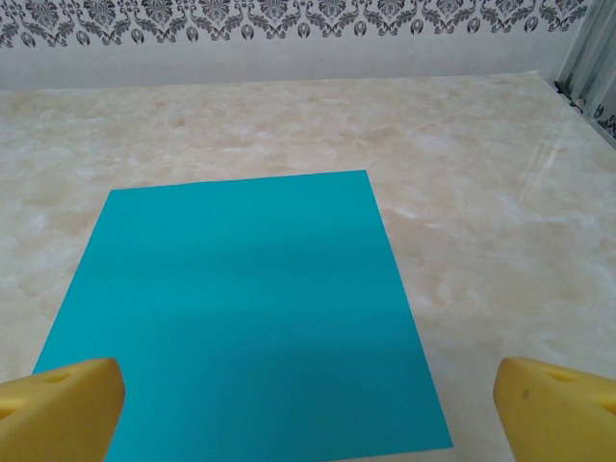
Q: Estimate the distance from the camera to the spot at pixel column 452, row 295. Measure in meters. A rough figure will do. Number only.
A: 0.21
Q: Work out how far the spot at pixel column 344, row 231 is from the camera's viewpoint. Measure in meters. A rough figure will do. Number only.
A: 0.25
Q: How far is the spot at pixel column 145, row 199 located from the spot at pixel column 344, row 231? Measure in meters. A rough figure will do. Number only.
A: 0.15
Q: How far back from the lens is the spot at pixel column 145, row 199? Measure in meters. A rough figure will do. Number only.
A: 0.28
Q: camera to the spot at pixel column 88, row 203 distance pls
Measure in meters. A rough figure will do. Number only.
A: 0.28
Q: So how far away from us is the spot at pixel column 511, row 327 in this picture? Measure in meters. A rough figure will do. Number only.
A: 0.20
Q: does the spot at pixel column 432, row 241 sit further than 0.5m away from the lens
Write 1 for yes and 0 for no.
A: 0
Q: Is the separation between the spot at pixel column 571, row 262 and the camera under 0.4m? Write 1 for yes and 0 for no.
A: 1
